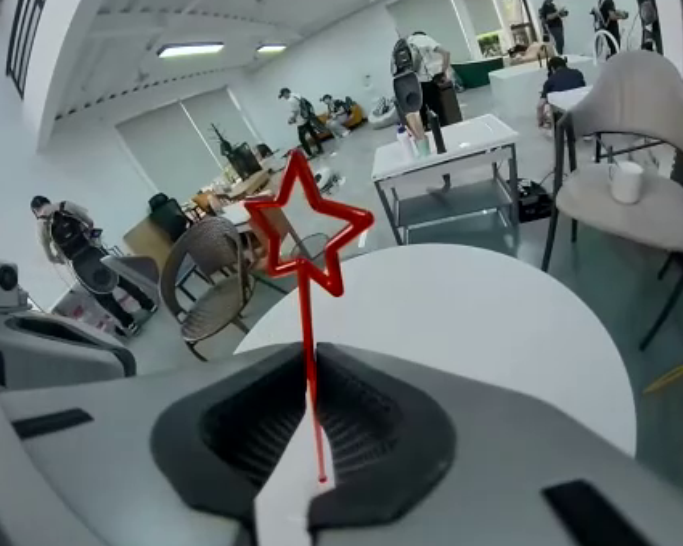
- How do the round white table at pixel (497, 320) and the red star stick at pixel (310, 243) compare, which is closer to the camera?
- the round white table
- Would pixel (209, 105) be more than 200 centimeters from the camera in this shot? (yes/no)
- yes
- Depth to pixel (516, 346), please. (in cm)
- 25.0 centimeters
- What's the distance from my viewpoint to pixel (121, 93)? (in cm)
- 244.4 centimeters
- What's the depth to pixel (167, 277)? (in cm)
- 111.1 centimeters
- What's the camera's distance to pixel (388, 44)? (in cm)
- 398.7 centimeters
